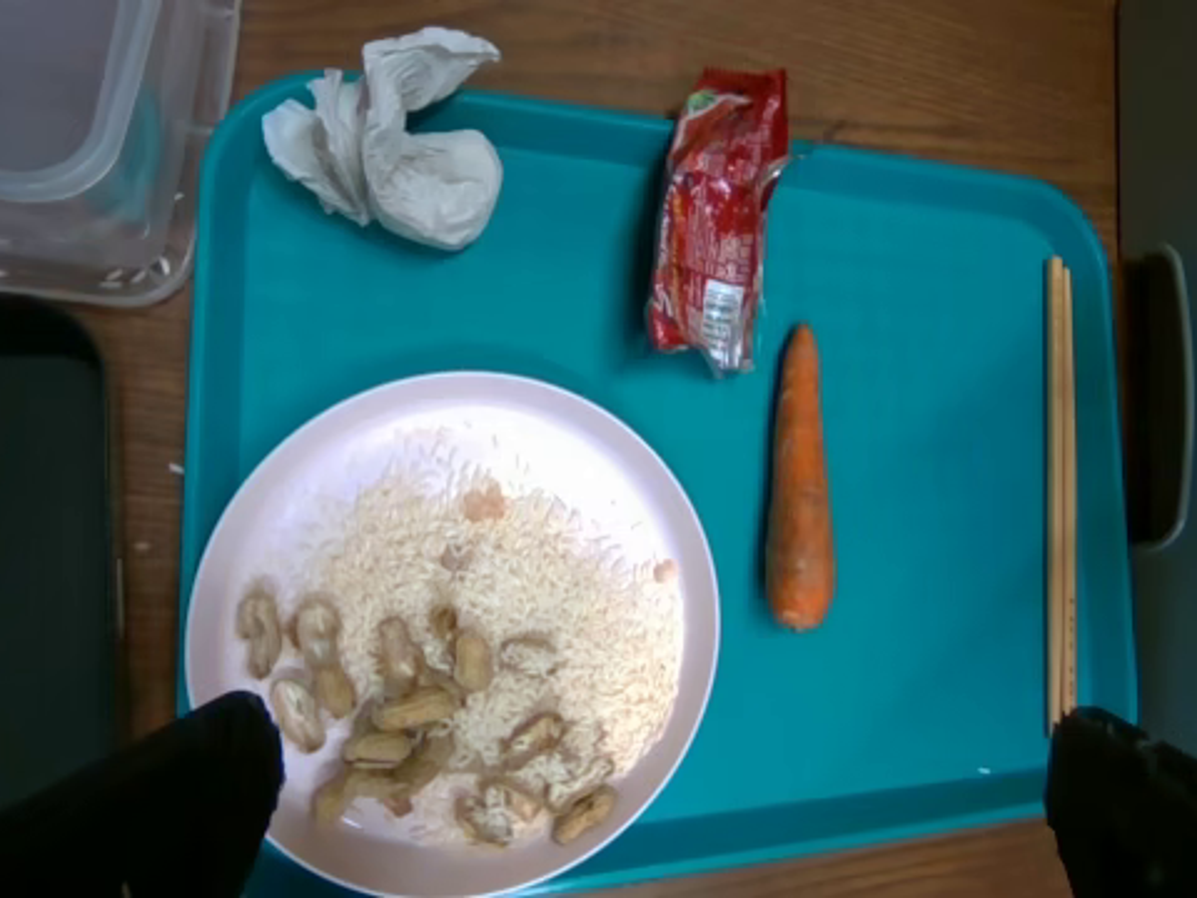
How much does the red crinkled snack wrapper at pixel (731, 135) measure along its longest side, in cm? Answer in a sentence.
The maximum extent of the red crinkled snack wrapper at pixel (731, 135) is roughly 11.6 centimeters.
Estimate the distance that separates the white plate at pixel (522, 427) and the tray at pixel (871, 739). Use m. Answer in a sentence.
From the white plate at pixel (522, 427) to the tray at pixel (871, 739) it is 0.207 meters.
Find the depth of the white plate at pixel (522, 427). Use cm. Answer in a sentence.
Looking through the camera, the white plate at pixel (522, 427) is about 31.0 centimeters away.
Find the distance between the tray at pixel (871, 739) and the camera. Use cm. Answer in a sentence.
The tray at pixel (871, 739) appears at a camera distance of 36.1 centimeters.
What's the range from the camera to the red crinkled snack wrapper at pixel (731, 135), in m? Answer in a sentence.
The distance from the camera to the red crinkled snack wrapper at pixel (731, 135) is 0.336 meters.
